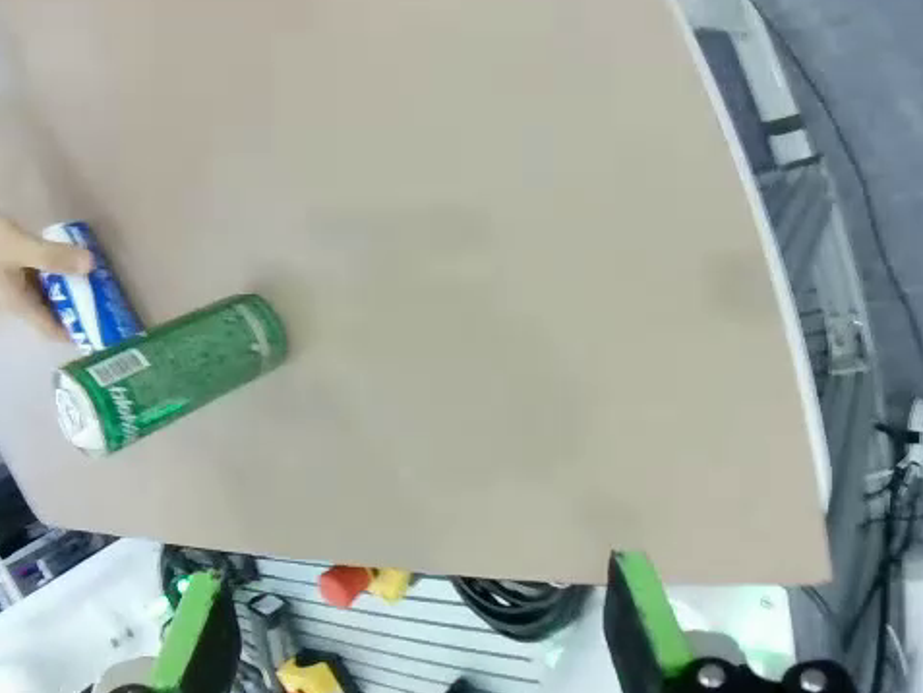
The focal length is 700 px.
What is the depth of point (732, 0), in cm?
74.5
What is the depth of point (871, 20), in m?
0.653
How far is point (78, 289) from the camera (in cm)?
46.6
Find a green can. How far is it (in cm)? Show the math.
Location: (171, 372)
Edge pixels: (152, 329), (187, 412)
Apparent size = √((187 - 152)² + (412 - 329)²) = 90 px
Actual size ≈ 4.7 cm
Distance = focal length · actual size / apparent size = 700 · 4.7 / 90 = 36.6 cm
